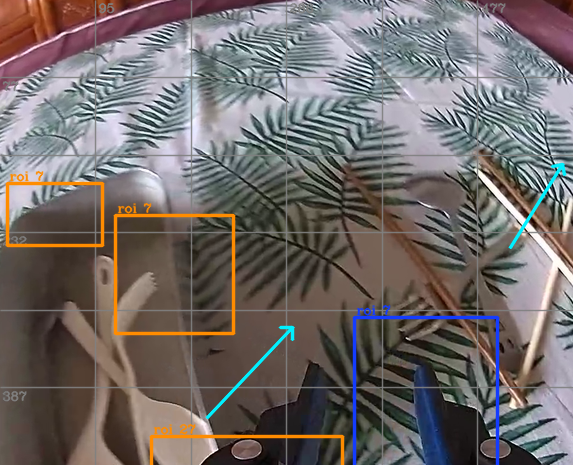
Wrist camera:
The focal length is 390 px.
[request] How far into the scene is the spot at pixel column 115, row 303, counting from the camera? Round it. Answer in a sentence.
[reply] The estimated depth of the spot at pixel column 115, row 303 from the camera is 22 cm.
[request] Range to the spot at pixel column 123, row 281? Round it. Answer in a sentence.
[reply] In camera coordinates, the spot at pixel column 123, row 281 has a depth of 24 cm.
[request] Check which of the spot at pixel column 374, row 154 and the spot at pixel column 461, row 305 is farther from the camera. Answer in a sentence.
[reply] Out of the spot at pixel column 374, row 154 and the spot at pixel column 461, row 305, the one further from the camera is the spot at pixel column 374, row 154.
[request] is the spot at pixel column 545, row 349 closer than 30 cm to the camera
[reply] Yes.
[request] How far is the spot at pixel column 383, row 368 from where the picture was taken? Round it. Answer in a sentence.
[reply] The spot at pixel column 383, row 368 has a depth from the camera of 20 cm.
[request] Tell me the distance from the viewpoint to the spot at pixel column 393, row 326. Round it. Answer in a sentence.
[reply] Along the camera's viewing axis, the spot at pixel column 393, row 326 is 21 cm out.
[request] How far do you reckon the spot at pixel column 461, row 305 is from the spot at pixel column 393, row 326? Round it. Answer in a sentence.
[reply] The distance separating the spot at pixel column 461, row 305 and the spot at pixel column 393, row 326 is roughly 5 cm.
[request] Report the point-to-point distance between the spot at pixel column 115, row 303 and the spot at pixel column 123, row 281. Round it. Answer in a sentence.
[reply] The real-world distance between the spot at pixel column 115, row 303 and the spot at pixel column 123, row 281 is approximately 2 cm.
